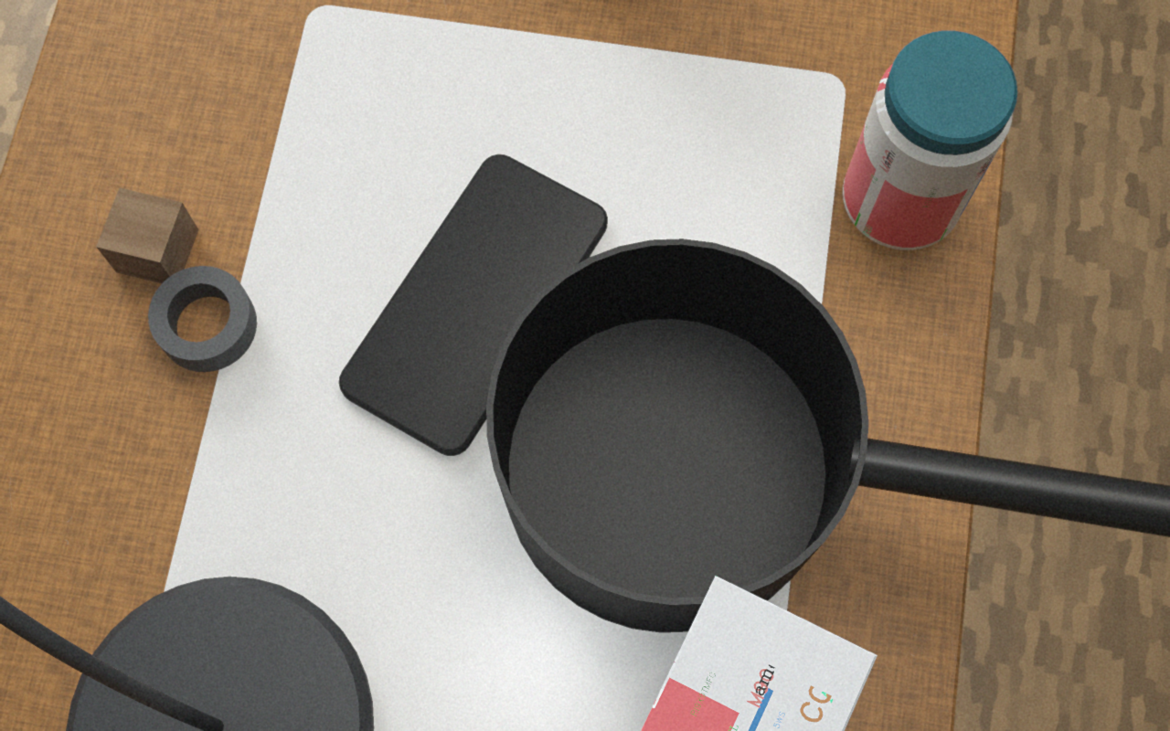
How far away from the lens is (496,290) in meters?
0.78

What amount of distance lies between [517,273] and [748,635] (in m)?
0.32

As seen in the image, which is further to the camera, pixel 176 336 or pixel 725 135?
pixel 725 135

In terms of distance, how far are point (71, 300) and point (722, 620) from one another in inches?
17.24

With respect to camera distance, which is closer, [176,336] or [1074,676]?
[176,336]

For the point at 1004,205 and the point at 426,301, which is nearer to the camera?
the point at 426,301

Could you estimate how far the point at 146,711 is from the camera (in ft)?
2.29

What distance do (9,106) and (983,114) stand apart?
1357mm

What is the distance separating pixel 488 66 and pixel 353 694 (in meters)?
0.35

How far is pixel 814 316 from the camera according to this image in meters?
0.69

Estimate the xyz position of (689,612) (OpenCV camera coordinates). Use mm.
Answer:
(46, 109, 660)

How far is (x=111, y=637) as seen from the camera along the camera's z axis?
0.71 meters

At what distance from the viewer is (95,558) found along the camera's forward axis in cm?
73.9

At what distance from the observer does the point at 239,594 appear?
28.11 inches

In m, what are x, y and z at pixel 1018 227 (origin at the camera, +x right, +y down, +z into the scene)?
(0.486, -0.154, 1.671)

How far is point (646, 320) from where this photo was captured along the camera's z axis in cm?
77.4

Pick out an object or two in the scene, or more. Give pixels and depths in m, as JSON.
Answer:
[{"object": "pot", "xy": [715, 436], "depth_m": 0.753}, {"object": "phone", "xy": [468, 301], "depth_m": 0.773}]

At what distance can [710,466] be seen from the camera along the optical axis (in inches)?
29.46
